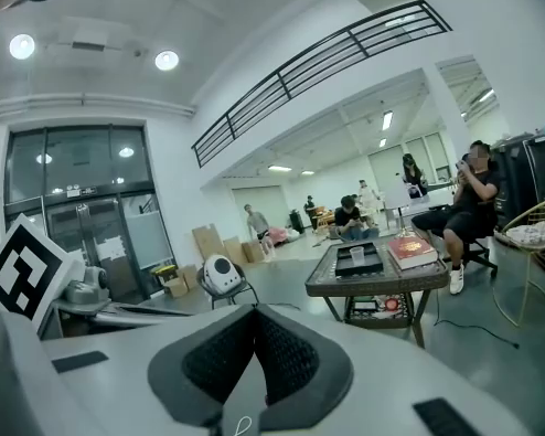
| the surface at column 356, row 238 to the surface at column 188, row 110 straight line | 5.62 metres |
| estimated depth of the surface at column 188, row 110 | 4.27 metres |
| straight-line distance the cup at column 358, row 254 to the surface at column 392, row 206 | 0.38 metres |
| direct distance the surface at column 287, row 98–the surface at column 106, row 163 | 4.32 metres |
